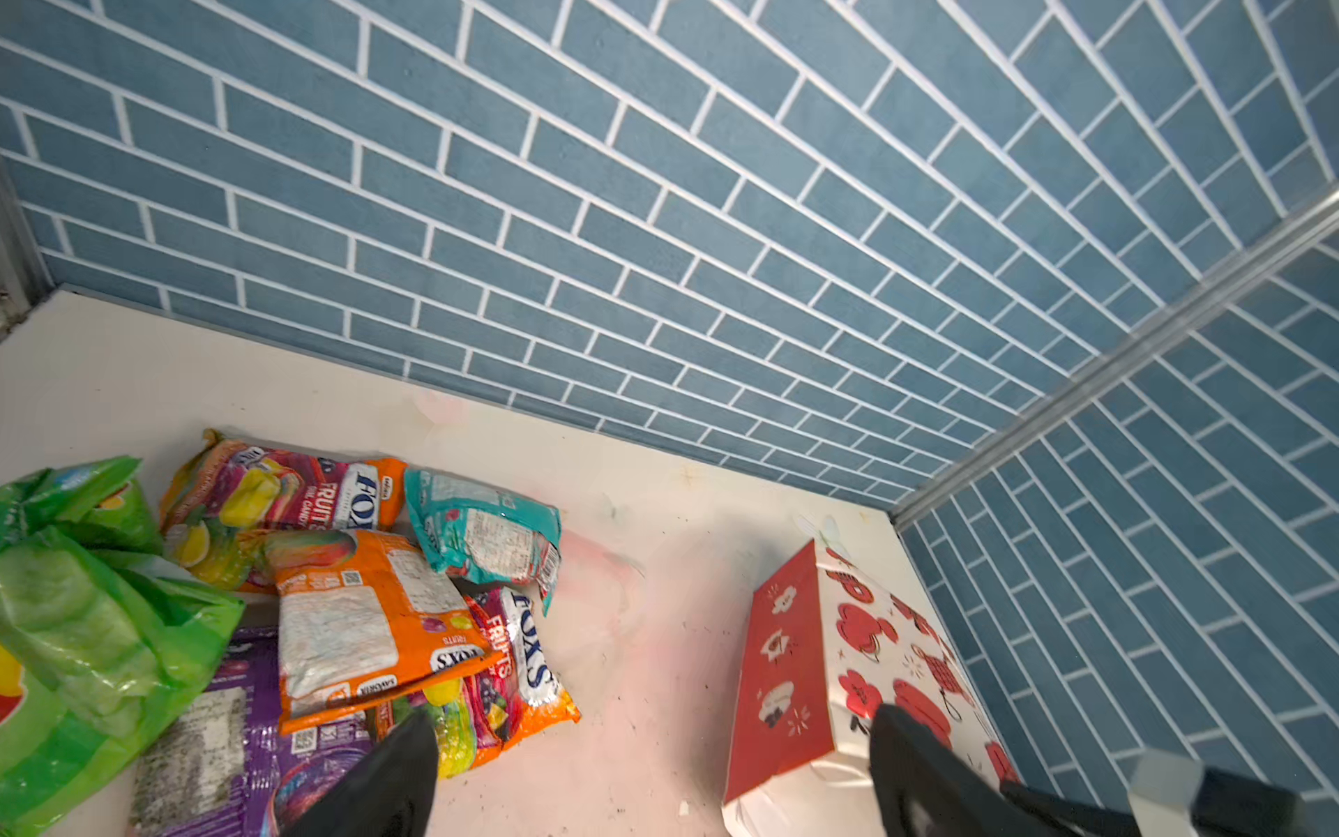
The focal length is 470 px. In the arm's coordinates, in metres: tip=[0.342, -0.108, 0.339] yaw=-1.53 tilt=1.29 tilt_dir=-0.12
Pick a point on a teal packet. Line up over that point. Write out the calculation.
Teal packet: at (486, 528)
Spot straight below the gripper: below the image
Gap right in the image ≈ -0.010 m
Gap up in the image ≈ 0.214 m
Image right, in the arm's axes = (cos(yaw), sin(yaw)) = (cos(-1.53), sin(-1.53)) = (0.041, -0.999)
Image up, in the arm's axes = (-sin(yaw), cos(yaw)) = (0.999, 0.041)
Move = gap right · image right + gap up · image up = -0.010 · (0.041, -0.999) + 0.214 · (0.999, 0.041) = (0.213, 0.019) m
New position = tip + move = (0.342, -0.108) + (0.213, 0.019) = (0.555, -0.089) m
Distance to move = √(0.213² + 0.019²) = 0.214 m
Lined up before moving (within 0.02 m)? 0.214 ≥ 0.02, so no
